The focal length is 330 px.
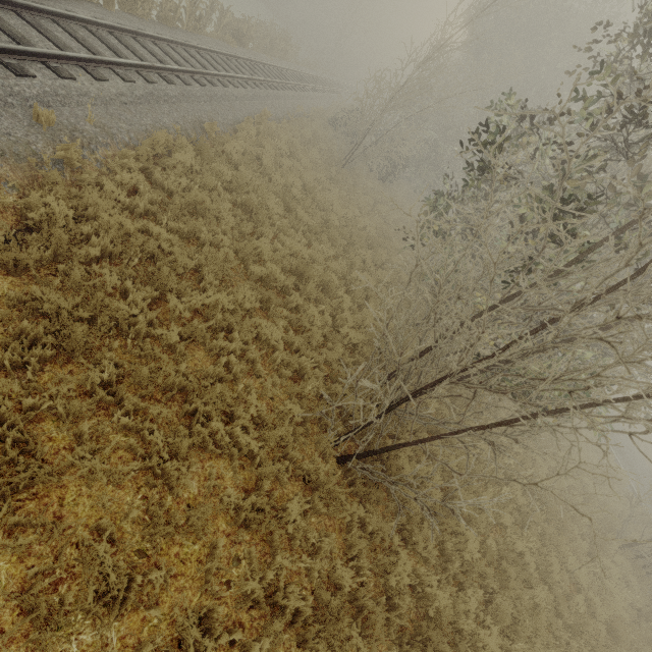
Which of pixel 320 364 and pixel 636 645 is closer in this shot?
pixel 320 364

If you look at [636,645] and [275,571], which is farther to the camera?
[636,645]

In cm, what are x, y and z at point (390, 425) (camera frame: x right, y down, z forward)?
(148, 227, 746)

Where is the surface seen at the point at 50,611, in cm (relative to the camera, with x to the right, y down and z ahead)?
(-245, 254, 290)

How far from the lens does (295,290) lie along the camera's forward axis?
359 inches

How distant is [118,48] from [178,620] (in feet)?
43.4

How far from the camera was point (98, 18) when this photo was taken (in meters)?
9.58

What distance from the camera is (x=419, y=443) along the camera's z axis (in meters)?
5.62

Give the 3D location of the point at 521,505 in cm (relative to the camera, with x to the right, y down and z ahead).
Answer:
(567, 522, 947)

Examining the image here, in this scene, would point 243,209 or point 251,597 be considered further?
point 243,209

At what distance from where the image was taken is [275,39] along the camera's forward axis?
26422 mm

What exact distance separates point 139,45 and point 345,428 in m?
13.3

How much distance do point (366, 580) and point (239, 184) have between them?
33.0ft

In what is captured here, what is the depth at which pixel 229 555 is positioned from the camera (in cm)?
437

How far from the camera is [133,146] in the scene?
7676 mm

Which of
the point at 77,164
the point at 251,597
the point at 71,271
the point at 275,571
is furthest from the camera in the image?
the point at 77,164

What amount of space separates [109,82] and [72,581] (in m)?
10.2

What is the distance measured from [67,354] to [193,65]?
12.9 m

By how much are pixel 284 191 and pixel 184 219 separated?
5397 millimetres

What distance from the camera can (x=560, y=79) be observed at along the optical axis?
73.6ft

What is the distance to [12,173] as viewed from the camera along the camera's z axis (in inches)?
207

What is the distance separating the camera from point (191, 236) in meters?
7.47

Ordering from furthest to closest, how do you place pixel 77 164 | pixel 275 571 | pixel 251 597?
1. pixel 77 164
2. pixel 275 571
3. pixel 251 597
